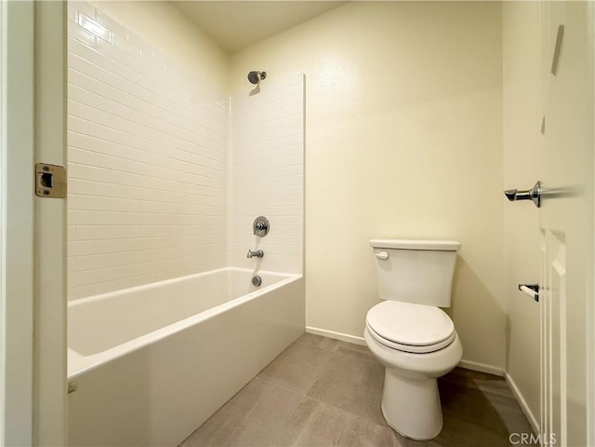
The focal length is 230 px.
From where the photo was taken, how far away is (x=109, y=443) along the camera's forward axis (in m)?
0.69

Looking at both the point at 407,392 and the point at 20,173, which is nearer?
the point at 20,173

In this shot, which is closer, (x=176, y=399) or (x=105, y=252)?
(x=176, y=399)

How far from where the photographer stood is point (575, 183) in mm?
303

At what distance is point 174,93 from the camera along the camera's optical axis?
165 centimetres

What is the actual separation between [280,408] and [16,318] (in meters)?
1.04

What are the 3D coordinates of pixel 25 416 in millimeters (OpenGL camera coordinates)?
(-447, -317, -371)

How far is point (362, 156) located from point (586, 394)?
58.8 inches

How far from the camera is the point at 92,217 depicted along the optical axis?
125 centimetres

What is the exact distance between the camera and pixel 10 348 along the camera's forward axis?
1.17ft

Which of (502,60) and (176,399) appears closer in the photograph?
(176,399)

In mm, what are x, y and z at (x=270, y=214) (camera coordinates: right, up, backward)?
(-234, 75, -1926)

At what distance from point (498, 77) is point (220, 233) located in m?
2.16

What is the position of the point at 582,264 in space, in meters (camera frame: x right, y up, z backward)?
(0.35, -0.05, -0.27)

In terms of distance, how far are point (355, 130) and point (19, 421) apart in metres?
1.81

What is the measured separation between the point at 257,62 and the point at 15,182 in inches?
83.0

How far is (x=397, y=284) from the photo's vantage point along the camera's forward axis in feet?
4.28

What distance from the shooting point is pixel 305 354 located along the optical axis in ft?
4.87

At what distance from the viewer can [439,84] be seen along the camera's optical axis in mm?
1387

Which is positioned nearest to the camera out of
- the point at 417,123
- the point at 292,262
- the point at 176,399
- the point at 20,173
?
the point at 20,173

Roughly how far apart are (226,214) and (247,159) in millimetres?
541

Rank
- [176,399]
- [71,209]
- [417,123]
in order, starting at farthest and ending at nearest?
1. [417,123]
2. [71,209]
3. [176,399]

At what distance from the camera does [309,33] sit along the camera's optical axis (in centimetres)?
177
